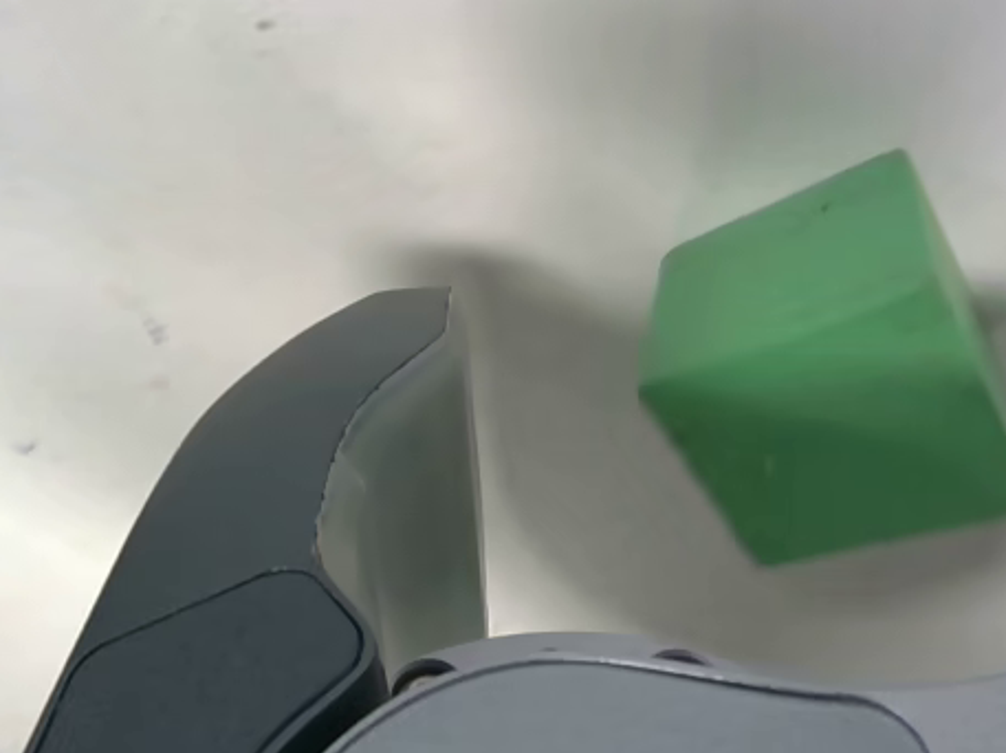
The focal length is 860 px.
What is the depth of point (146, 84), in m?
0.158
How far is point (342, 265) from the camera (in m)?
0.171
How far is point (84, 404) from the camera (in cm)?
22.3
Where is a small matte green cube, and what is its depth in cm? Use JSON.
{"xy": [822, 379], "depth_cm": 10.7}
